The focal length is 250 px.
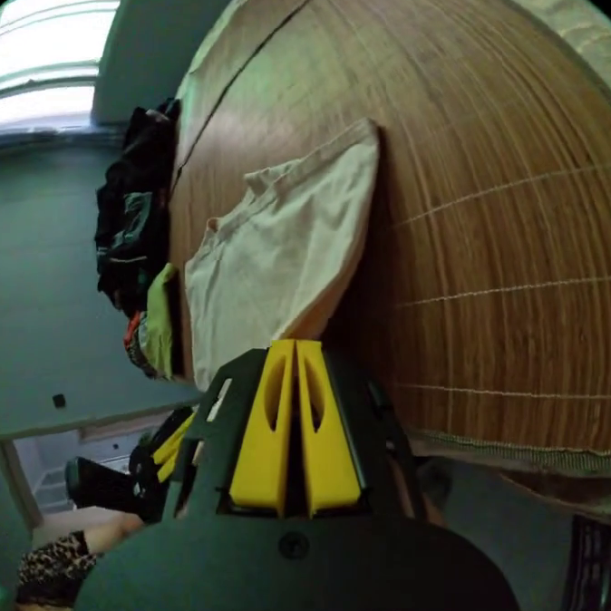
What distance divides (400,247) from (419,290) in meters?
0.042

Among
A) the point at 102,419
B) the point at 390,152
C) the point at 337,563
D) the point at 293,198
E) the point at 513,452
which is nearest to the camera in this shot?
the point at 337,563

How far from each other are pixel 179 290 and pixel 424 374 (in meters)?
0.830

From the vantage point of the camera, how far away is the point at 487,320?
154mm

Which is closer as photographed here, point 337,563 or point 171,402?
point 337,563

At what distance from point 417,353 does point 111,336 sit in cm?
241.5

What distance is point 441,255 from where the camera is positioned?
0.186 m

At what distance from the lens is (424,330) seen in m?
0.195

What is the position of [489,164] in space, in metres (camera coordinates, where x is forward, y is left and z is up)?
(0.148, -0.137, 0.113)

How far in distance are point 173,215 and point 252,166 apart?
0.664 m

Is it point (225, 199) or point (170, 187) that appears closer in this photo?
point (225, 199)

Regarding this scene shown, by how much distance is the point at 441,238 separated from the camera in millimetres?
185

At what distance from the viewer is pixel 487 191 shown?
153 mm

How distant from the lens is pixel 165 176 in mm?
989

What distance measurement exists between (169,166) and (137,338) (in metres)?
0.829

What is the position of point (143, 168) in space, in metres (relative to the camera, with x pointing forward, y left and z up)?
(0.965, 0.732, 0.672)

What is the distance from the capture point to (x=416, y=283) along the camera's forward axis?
203 millimetres

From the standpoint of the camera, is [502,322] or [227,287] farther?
[227,287]

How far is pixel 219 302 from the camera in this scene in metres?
0.502

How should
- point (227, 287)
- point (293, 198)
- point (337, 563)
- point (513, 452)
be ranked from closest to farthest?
point (337, 563)
point (513, 452)
point (293, 198)
point (227, 287)

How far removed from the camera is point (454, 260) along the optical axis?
176 mm

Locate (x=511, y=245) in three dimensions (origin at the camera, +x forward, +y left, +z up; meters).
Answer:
(0.140, -0.141, 0.048)

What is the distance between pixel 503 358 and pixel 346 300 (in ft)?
0.520
